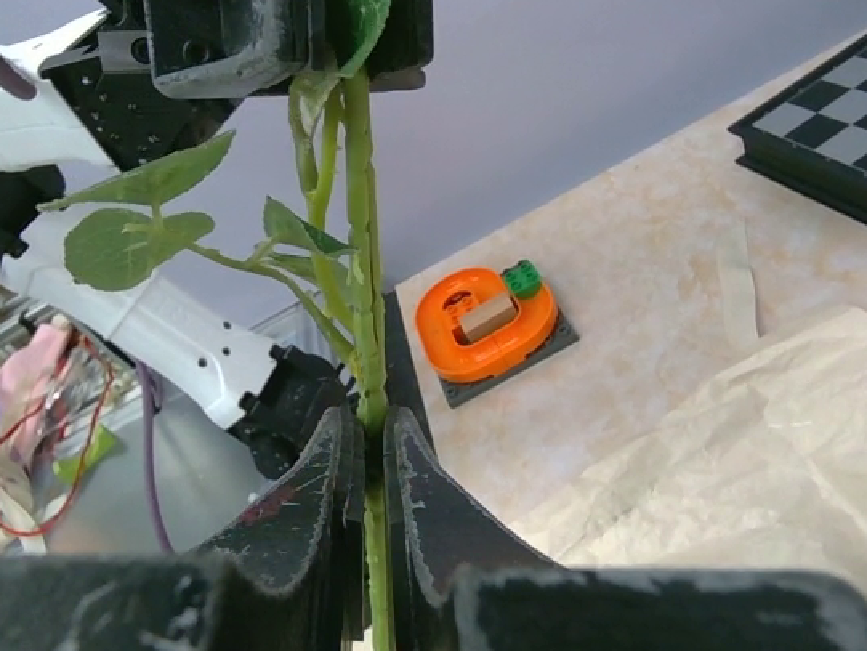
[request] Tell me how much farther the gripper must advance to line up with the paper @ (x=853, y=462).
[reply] The approach-axis offset between the TCP and the paper @ (x=853, y=462) is 4.7 inches.
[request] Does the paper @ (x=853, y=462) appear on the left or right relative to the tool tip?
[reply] To bring the tool in line with the paper @ (x=853, y=462), nudge it right.
